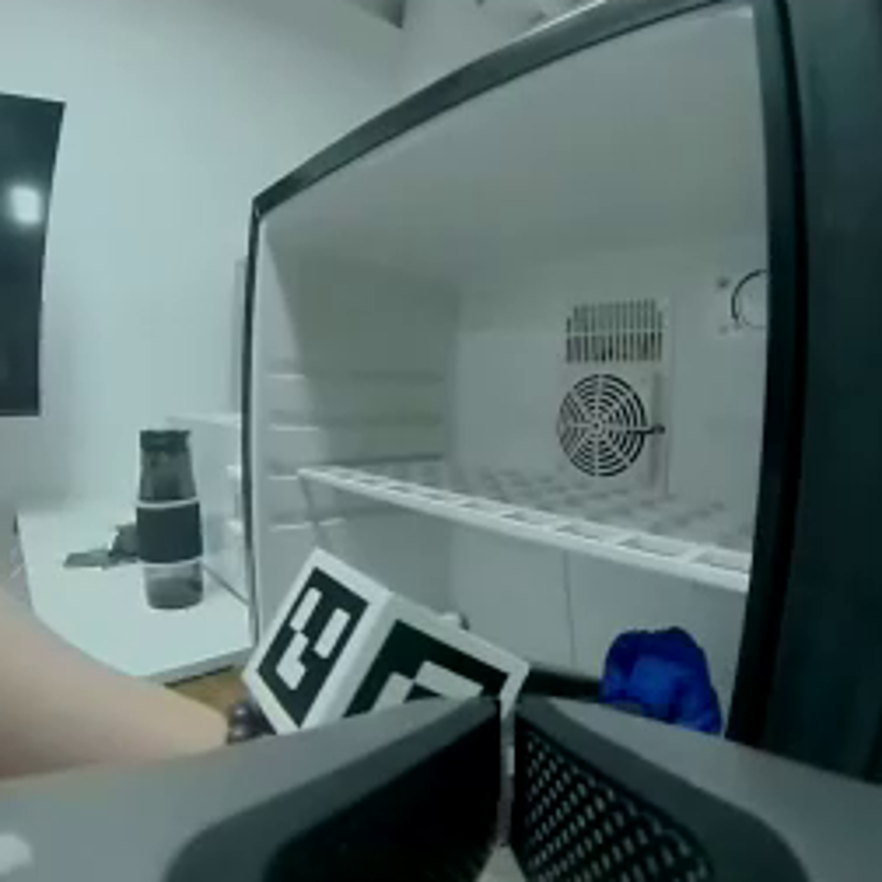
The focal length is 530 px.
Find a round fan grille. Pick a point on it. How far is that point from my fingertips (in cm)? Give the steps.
Where the fingertips would meet: pixel (477, 689), depth ≈ 10.7 cm
Round fan grille: pixel (607, 425), depth ≈ 40.7 cm
Ahead = object depth - fingertip depth = 40.7 - 10.7 = 30.0 cm
Right of the fingertips ≈ 8.2 cm
Down from the fingertips ≈ -6.5 cm
Distance = √(ahead² + right² + down²) = √(30.0² + 8.2² + (-6.5)²) = 31.8 cm
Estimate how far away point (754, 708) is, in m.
0.105
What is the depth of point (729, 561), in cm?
20.5
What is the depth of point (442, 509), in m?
0.299
